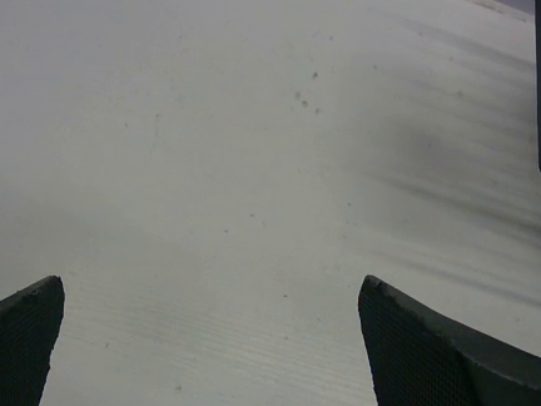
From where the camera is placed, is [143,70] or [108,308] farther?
[143,70]

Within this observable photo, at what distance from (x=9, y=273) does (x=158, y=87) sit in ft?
0.686

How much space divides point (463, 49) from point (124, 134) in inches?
15.34

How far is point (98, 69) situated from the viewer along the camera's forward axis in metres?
0.439

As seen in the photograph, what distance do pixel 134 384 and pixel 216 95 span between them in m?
0.264

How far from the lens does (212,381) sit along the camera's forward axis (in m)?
0.357

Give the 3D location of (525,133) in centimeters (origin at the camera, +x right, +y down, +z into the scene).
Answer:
(27.0, -7.3, 54.2)

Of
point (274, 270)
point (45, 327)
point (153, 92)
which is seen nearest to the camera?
point (45, 327)

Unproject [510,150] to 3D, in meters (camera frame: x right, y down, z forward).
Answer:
(0.247, -0.053, 0.526)

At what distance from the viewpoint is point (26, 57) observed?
42.6cm

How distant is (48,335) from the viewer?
0.439ft

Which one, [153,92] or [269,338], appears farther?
[153,92]

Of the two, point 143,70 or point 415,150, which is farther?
point 415,150

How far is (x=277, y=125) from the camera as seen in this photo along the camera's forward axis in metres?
0.465

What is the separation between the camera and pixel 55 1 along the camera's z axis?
0.457 meters

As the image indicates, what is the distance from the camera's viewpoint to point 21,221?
36.7 centimetres

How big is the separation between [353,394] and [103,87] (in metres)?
0.338

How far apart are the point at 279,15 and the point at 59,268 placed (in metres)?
0.339

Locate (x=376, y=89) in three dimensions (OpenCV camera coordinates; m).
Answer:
(0.107, -0.115, 0.513)

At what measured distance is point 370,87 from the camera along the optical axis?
1.680ft

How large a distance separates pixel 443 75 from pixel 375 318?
0.473m

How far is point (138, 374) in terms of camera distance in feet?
1.134

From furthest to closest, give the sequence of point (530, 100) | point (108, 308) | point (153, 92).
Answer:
point (530, 100) > point (153, 92) > point (108, 308)
